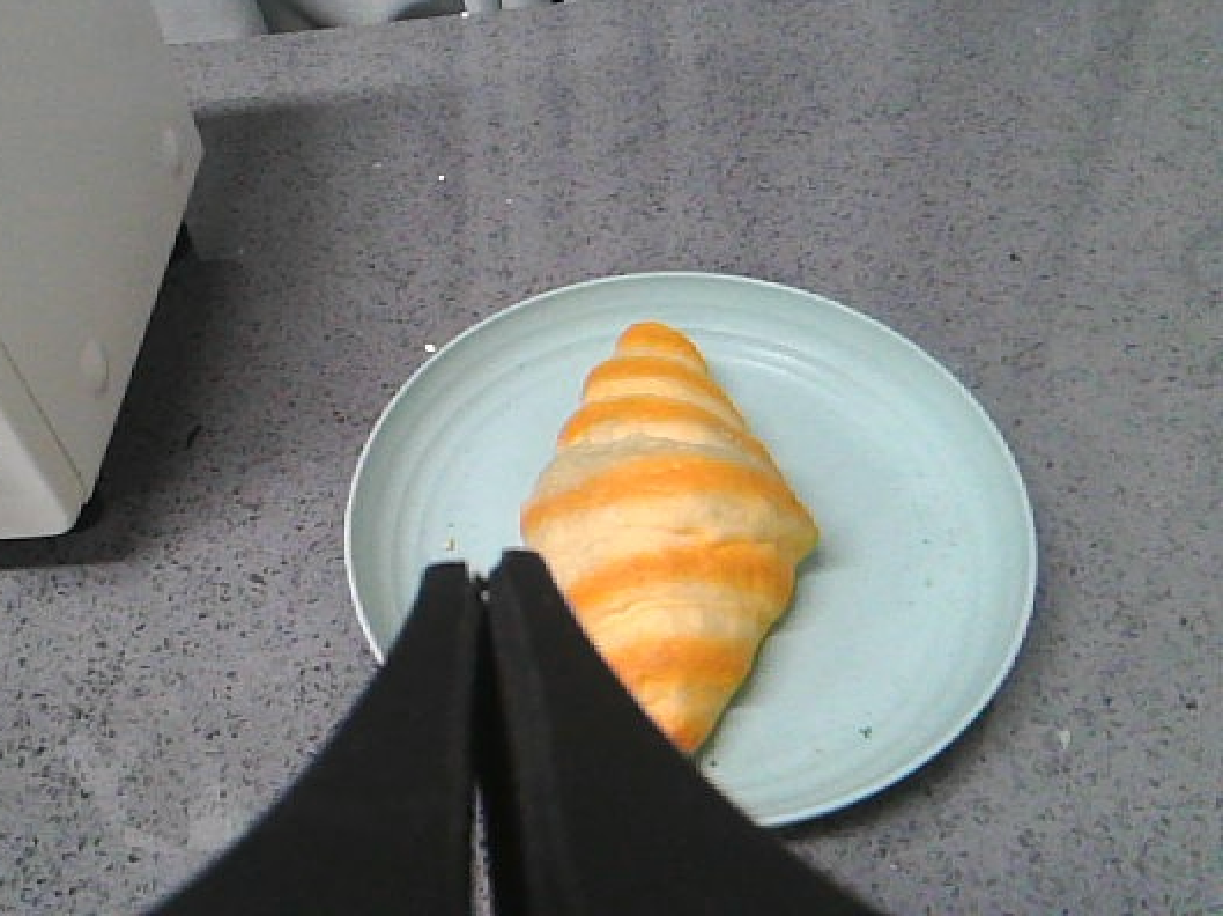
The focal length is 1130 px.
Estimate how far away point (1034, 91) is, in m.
0.51
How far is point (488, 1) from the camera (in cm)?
63.1
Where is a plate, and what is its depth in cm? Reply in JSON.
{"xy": [895, 639], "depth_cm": 32.2}
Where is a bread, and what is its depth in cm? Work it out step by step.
Location: (664, 521)
Edge pixels: (581, 402), (755, 656)
Apparent size = sqrt((755 - 581)^2 + (656 - 402)^2) = 308 px
Physical size ≈ 9.1 cm
Distance = focal length * physical size / apparent size = 1130 * 9.1 / 308 = 33.4 cm
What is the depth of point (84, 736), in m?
0.34
